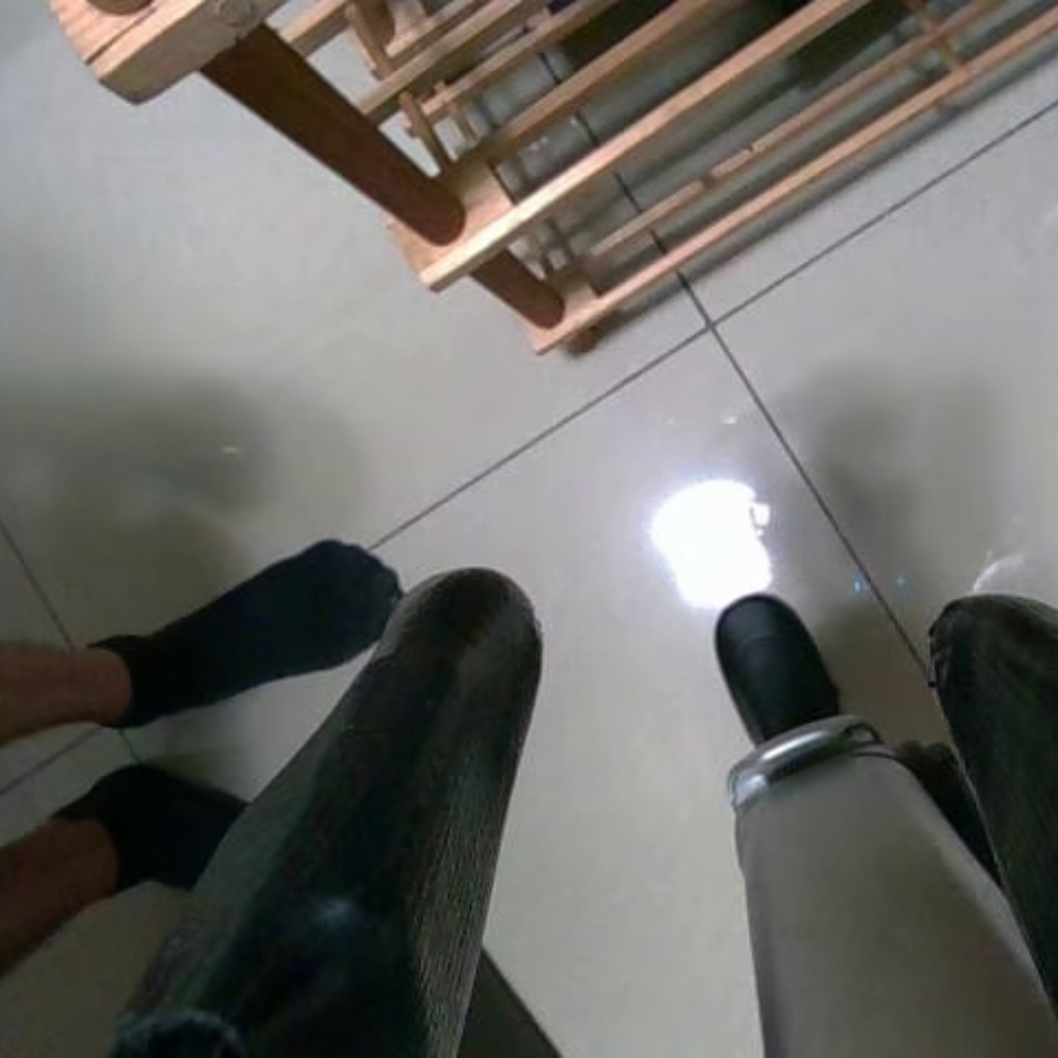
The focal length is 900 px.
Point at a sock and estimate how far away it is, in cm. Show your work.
Position in the image: (314, 607)
Edge pixels: (228, 593), (268, 680)
Size in the image = sqrt((268 - 228)^2 + (680 - 593)^2) = 96 px
Real size: about 7.3 cm
Distance = focal length * real size / size in the image = 900 * 7.3 / 96 = 68.4 cm
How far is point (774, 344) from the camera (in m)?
0.66
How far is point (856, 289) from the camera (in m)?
0.64
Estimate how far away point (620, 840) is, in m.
0.69
